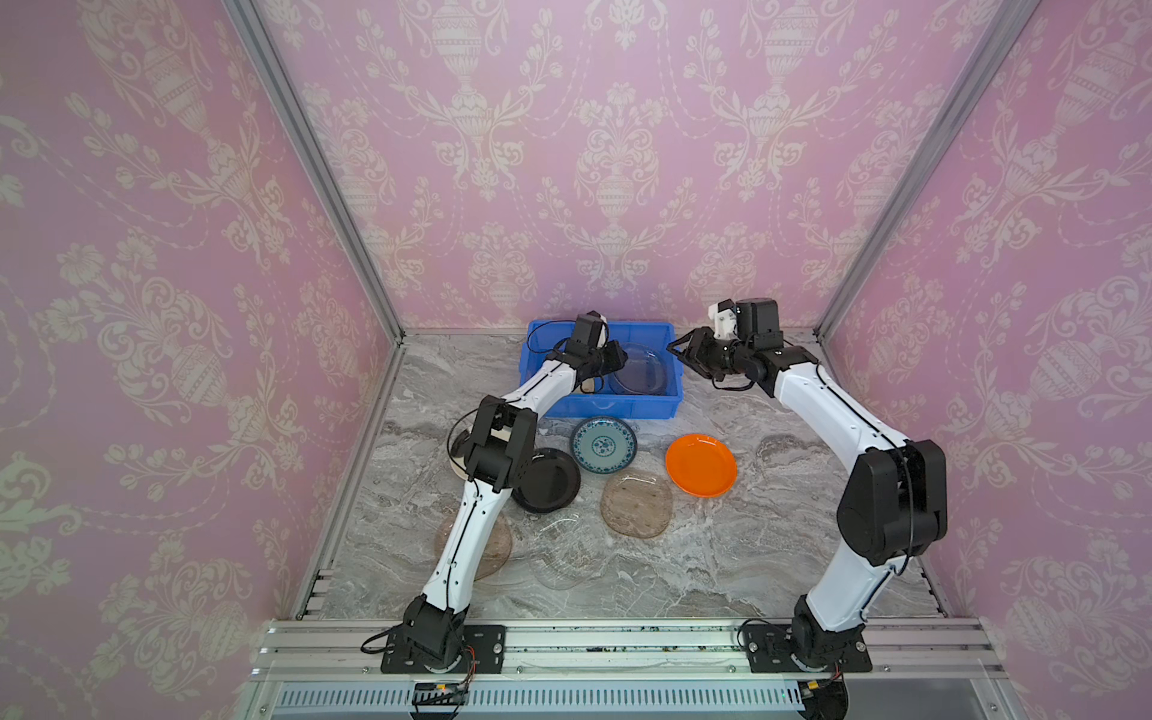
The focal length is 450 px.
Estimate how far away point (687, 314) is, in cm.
123.3
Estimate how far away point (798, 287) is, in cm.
116.3
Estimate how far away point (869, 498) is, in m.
0.48
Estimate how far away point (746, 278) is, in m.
1.13
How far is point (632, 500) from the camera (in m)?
0.93
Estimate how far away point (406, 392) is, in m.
1.11
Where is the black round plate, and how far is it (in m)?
(539, 479), 0.937 m
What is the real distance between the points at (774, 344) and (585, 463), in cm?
46.7
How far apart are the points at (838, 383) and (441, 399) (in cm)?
103.0
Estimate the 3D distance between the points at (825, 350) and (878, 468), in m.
0.89
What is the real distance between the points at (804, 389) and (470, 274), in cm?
84.0
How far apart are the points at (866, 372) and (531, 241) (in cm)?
87.8
